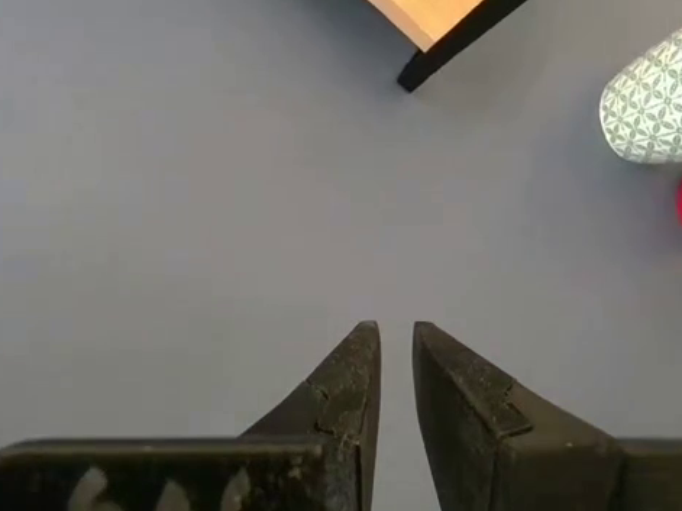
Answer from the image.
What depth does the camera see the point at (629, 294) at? Maybe 30.2 centimetres.
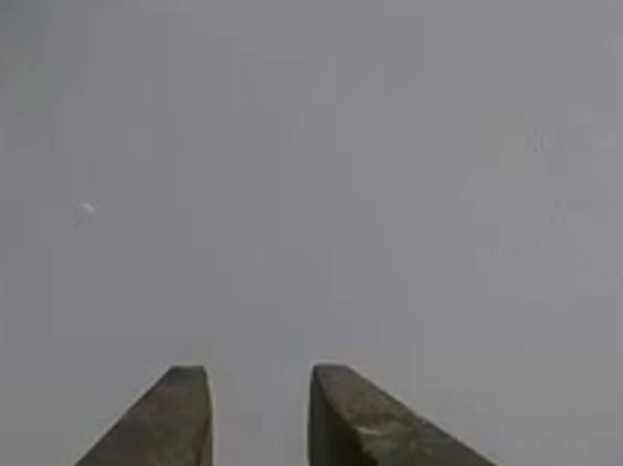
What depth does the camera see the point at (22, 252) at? Maybe 17.3 centimetres.
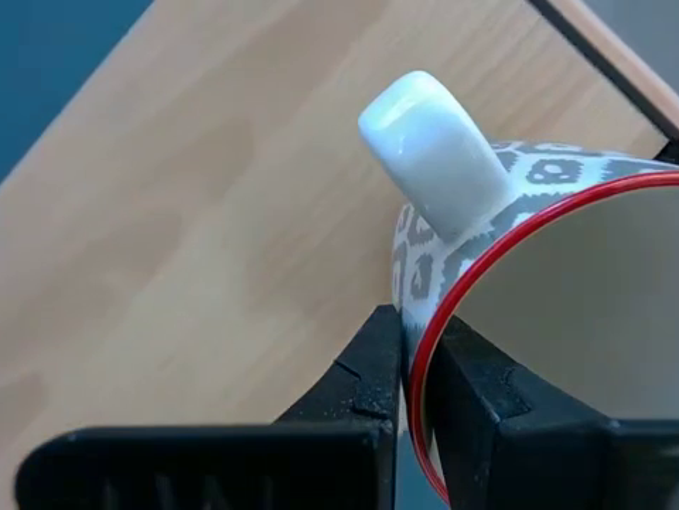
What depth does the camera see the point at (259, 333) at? Maybe 20.2 centimetres.
